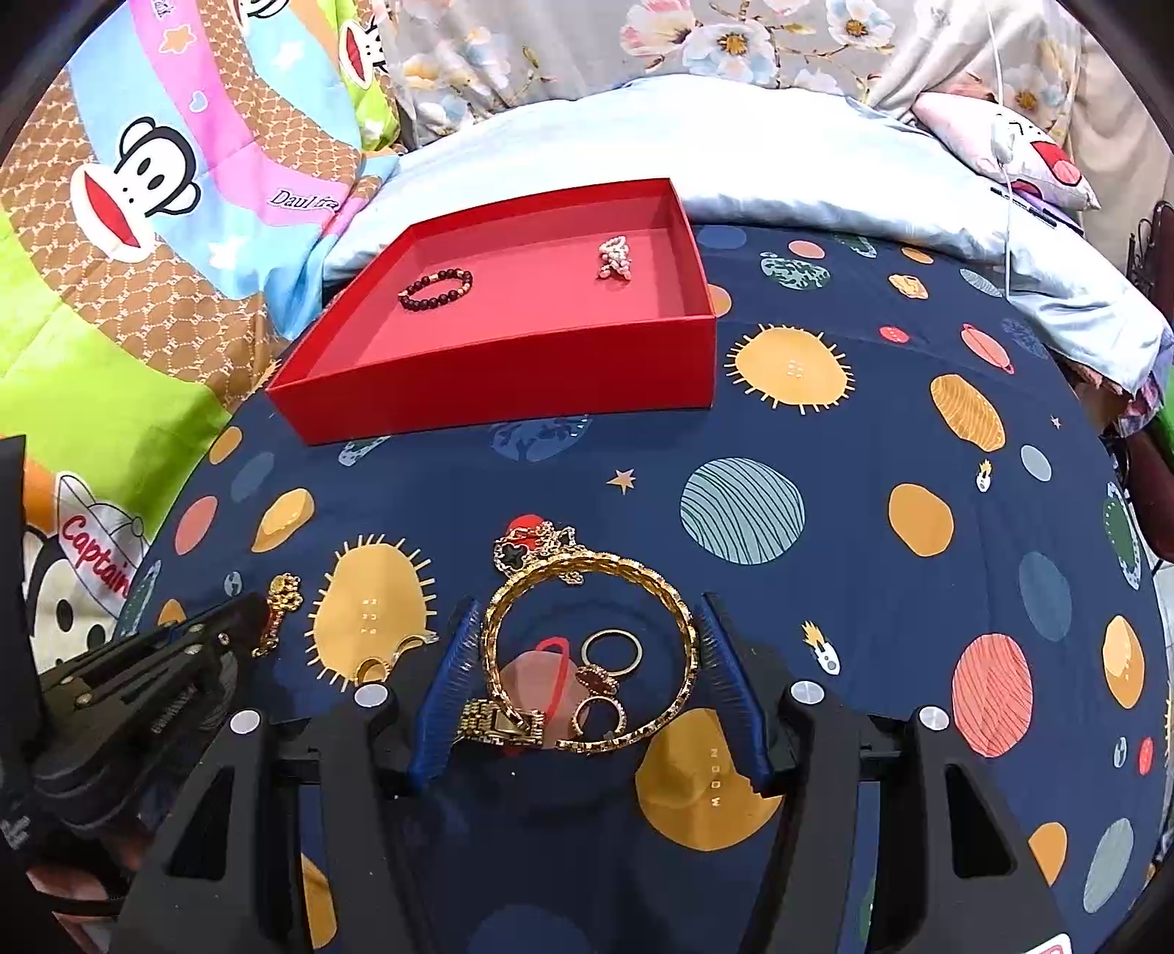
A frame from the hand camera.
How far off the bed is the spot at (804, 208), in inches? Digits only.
0.8
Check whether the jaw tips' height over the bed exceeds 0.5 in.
yes
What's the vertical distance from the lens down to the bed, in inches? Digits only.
5.9
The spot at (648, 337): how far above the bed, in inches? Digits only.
1.7
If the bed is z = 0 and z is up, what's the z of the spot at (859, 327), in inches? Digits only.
0.0
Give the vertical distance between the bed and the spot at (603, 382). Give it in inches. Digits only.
0.9
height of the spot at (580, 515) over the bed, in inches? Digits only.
0.0
